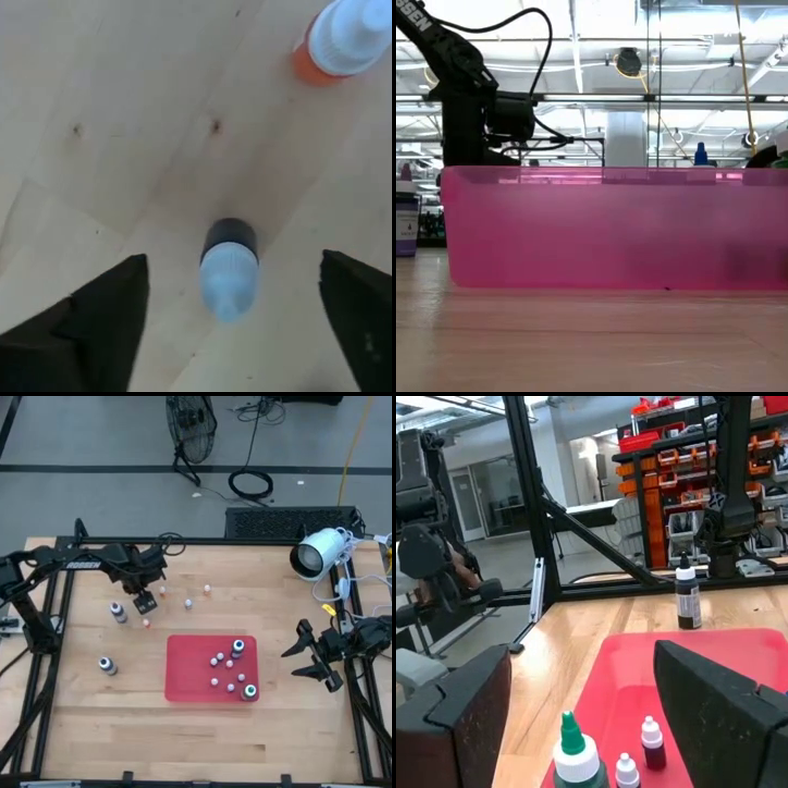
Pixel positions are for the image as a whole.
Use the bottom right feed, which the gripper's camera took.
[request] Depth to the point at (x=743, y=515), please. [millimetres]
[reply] around 629 millimetres
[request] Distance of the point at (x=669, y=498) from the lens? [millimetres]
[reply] around 2091 millimetres
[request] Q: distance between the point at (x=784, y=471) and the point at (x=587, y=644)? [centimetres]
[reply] around 140 centimetres
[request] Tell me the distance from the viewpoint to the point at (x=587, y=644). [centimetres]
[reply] around 57 centimetres
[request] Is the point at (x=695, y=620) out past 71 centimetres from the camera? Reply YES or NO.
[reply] NO
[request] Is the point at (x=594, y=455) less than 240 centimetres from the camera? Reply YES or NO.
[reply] NO
